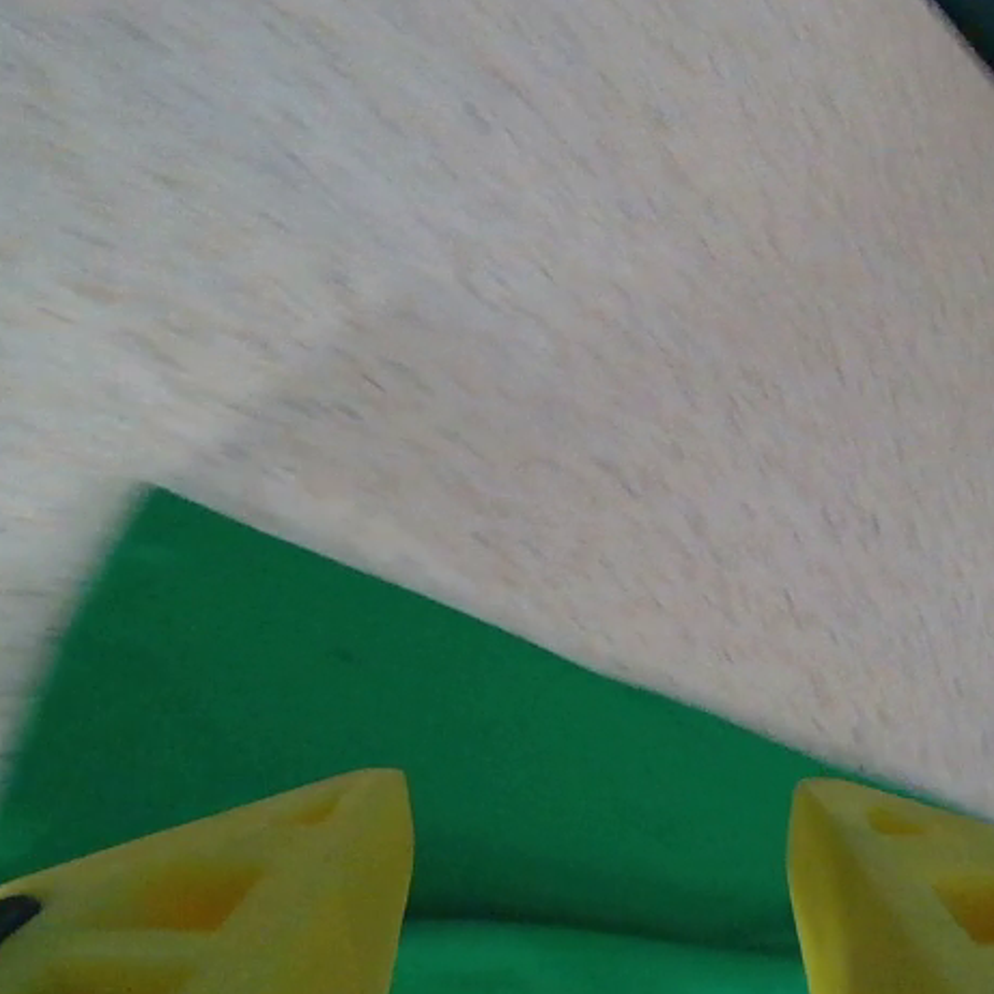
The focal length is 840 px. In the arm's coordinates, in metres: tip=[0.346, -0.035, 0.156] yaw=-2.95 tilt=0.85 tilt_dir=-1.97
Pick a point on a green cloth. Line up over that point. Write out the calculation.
Green cloth: at (599, 885)
Spot straight below the gripper: (301, 740)
Offset right in the picture ≈ 0.088 m
Offset up in the picture ≈ -0.044 m
Picture right, in the arm's axes = (cos(yaw), sin(yaw)) = (cos(-2.95), sin(-2.95)) = (-0.982, -0.190)
Picture up, in the arm's axes = (-sin(yaw), cos(yaw)) = (0.190, -0.982)
Move = offset right × picture right + offset up × picture up = 0.088 × (-0.982, -0.190) + (-0.044) × (0.190, -0.982) = (-0.095, 0.026) m
Goal = tip + move = (0.346, -0.035) + (-0.095, 0.026) = (0.251, -0.009) m
Distance to move = √((-0.095)² + 0.026²) = 0.098 m
Lined up before moving (within 0.02 m)? 0.098 ≥ 0.02, so no
